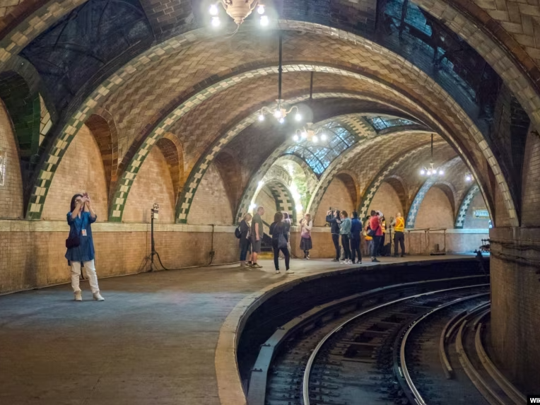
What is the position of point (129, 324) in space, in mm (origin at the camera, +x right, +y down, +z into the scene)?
(-1600, 1386, 6458)

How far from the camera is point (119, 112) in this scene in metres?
12.0

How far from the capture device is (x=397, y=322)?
1311 cm

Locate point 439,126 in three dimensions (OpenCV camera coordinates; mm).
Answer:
(3392, -1520, 11736)

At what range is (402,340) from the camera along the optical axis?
10.6m

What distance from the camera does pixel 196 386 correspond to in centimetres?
410

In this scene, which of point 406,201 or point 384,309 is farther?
point 406,201

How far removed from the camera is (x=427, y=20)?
346 inches

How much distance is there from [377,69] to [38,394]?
9.12 m

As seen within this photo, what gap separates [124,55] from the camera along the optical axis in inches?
392

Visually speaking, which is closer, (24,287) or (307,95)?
(24,287)

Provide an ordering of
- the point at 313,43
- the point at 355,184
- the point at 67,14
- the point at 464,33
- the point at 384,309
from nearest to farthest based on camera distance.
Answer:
the point at 464,33
the point at 67,14
the point at 313,43
the point at 384,309
the point at 355,184

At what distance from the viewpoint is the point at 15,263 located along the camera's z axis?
9.41 metres

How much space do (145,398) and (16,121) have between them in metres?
7.35

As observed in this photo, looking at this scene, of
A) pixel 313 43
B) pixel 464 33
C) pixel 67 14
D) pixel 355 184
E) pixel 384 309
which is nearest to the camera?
pixel 464 33

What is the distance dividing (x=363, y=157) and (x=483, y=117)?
473 inches

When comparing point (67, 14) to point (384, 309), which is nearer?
point (67, 14)

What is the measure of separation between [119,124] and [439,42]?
6.69 meters

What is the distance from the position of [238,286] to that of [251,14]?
15.6ft

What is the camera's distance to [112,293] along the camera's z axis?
930 centimetres

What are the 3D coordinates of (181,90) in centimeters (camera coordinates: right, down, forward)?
(-196, -247, 1260)

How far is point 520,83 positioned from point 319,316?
6656 mm

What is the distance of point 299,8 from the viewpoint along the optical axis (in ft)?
30.9
